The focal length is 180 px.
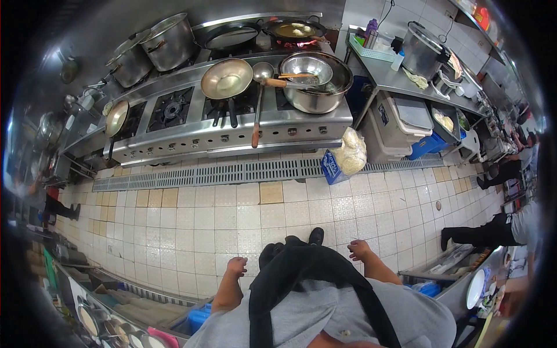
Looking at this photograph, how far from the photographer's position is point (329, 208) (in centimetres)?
143.1

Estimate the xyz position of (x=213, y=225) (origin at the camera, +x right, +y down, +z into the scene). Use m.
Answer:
(-0.556, 0.430, 1.411)

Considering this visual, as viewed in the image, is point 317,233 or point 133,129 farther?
point 317,233

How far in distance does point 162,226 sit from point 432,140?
2610mm

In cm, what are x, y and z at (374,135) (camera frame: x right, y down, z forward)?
(89.2, -36.2, 147.3)

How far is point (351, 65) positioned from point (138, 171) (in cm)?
251.8

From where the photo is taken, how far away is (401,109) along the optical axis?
0.997 meters

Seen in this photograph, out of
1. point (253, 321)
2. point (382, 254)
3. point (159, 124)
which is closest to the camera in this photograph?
point (253, 321)

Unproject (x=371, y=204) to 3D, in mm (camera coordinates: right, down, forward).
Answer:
(822, 265, 1425)

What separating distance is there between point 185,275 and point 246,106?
1.461 metres

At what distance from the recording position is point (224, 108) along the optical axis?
83.1 cm

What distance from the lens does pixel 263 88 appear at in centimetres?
88.4

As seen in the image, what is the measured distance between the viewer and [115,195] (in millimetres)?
1444

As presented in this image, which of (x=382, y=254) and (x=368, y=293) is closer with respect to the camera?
(x=368, y=293)

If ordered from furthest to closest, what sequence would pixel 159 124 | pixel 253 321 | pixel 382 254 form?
pixel 382 254 > pixel 159 124 > pixel 253 321

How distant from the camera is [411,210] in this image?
1381 millimetres

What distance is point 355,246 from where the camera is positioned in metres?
0.610

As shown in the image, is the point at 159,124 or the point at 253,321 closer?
the point at 253,321

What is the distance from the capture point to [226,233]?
4.544 ft

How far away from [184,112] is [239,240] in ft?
3.398

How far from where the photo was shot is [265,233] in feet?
4.469

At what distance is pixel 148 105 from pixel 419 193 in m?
2.510

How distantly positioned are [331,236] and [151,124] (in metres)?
1.513
